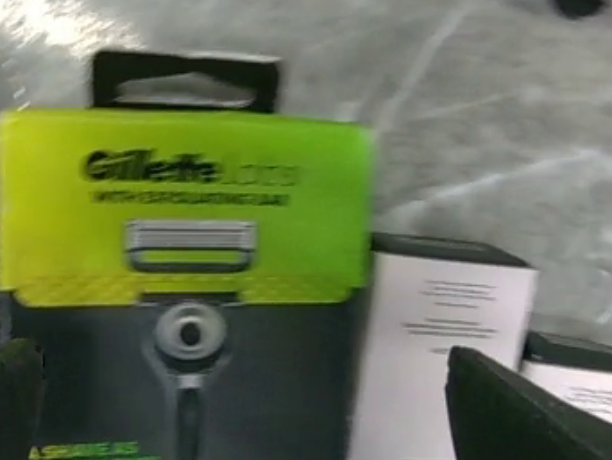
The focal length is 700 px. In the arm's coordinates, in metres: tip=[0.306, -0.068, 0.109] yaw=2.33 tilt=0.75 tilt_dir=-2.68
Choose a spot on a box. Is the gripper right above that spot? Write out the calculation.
Box: at (446, 294)
Where the gripper would land: (208, 316)
Error right in the image ≈ 0.080 m
Error up in the image ≈ 0.000 m
Image right, in the arm's axes = (cos(yaw), sin(yaw)) = (cos(2.33), sin(2.33)) = (-0.688, 0.725)
Image up, in the arm's axes = (-sin(yaw), cos(yaw)) = (-0.725, -0.688)
Move = error right · image right + error up · image up = 0.080 · (-0.688, 0.725) + 0.000 · (-0.725, -0.688) = (-0.055, 0.058) m
Goal = tip + move = (0.306, -0.068) + (-0.055, 0.058) = (0.251, -0.010) m
Distance to move = √((-0.055)² + 0.058²) = 0.080 m
Lined up (within 0.02 m)? 0.080 ≥ 0.02, so no
